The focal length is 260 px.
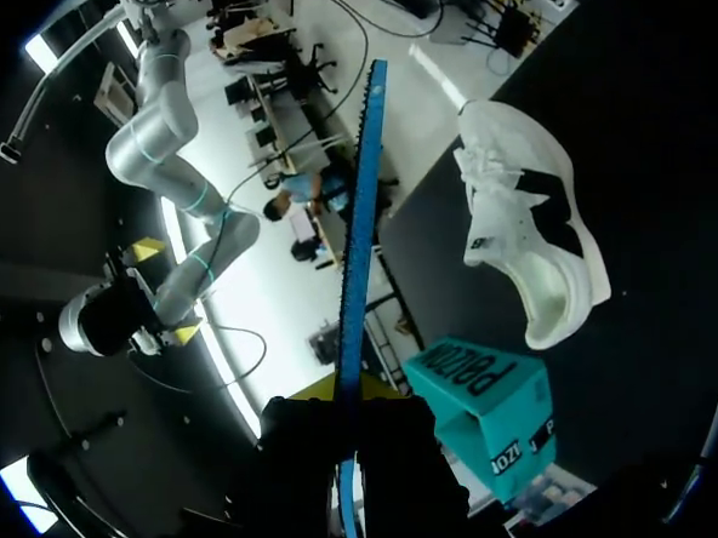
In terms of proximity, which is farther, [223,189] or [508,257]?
[223,189]

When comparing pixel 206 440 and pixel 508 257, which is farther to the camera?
pixel 206 440

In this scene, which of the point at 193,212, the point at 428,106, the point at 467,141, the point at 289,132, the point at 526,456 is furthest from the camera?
the point at 289,132

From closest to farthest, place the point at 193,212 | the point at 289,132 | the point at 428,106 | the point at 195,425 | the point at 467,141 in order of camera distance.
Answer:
the point at 467,141 → the point at 193,212 → the point at 428,106 → the point at 195,425 → the point at 289,132

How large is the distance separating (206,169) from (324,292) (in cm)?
260.8

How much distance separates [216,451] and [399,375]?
9.120 ft

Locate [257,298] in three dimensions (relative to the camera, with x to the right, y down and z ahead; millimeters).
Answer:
(-1293, 376, 3084)

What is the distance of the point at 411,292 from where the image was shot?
865 millimetres

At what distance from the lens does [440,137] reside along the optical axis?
1409 millimetres

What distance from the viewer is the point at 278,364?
9.921ft

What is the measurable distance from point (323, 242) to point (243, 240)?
2.376m

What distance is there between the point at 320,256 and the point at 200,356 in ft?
6.522

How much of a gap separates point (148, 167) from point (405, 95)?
67.12 inches

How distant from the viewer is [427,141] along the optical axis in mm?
1552

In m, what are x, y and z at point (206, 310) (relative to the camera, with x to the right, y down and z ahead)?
(-2.021, 0.546, 2.947)

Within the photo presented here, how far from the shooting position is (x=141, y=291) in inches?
9.32

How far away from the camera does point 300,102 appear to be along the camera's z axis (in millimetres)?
3533

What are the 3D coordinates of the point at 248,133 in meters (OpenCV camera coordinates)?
(-1.681, -2.099, 3.281)

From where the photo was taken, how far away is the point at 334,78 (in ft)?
7.372

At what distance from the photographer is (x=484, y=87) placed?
87.4 centimetres

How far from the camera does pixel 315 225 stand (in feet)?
9.699

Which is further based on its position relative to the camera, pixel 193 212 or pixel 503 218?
pixel 193 212

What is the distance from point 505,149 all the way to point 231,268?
3.396 metres
